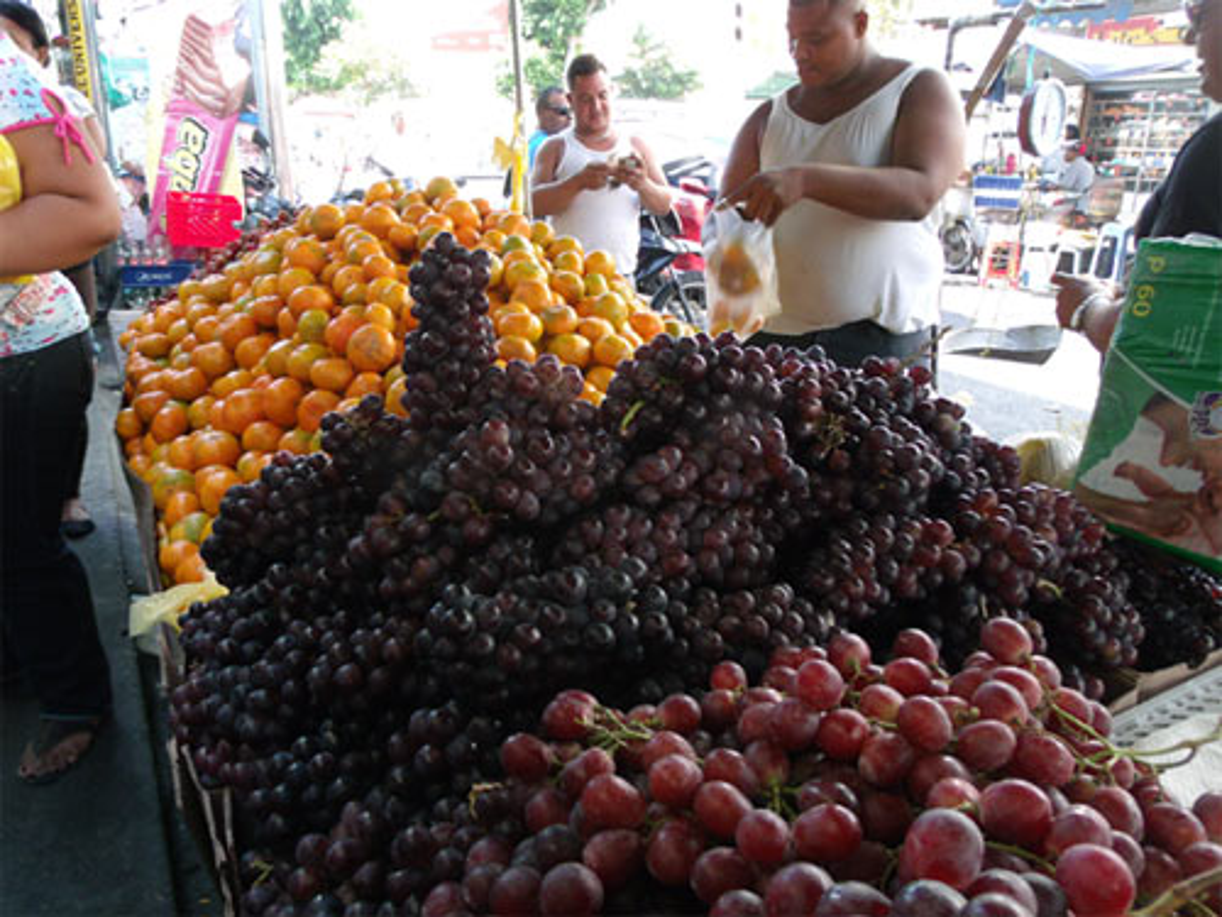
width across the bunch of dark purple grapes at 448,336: 0.1 m
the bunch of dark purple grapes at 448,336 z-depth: 1.6 m
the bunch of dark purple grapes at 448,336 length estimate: 0.3 m
